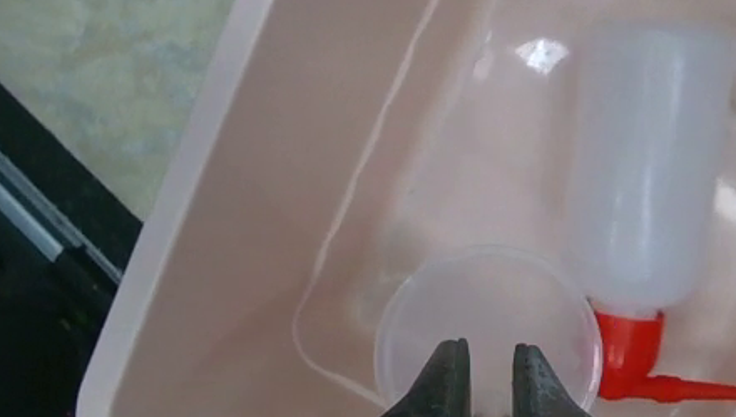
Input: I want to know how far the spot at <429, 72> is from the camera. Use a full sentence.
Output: The depth at the spot at <429, 72> is 32.4 centimetres.
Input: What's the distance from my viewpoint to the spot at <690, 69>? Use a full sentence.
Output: The depth at the spot at <690, 69> is 24.7 centimetres.
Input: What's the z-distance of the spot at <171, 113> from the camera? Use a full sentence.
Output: The z-distance from the camera to the spot at <171, 113> is 38.5 centimetres.
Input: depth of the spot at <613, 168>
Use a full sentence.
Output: The camera sees the spot at <613, 168> at a depth of 26.1 centimetres.
